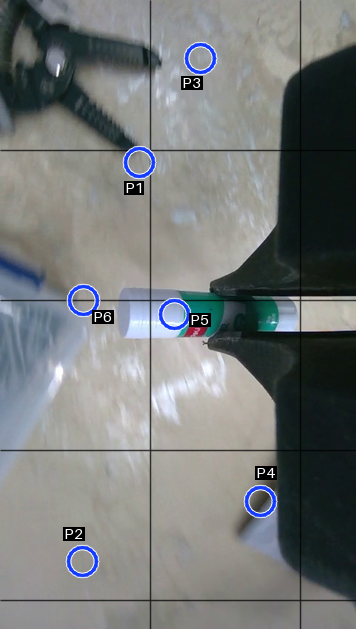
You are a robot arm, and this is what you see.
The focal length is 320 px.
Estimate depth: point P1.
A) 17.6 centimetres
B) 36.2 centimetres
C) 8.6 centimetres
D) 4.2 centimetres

A

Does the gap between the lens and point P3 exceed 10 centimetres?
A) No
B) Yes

B

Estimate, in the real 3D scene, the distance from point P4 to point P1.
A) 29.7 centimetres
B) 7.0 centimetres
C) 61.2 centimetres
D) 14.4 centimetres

A

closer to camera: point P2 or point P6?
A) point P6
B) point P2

A

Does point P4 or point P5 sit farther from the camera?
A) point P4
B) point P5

A

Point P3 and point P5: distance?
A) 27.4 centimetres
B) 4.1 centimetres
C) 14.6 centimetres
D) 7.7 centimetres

C

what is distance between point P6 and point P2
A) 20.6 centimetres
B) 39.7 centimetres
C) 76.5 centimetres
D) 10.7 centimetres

A

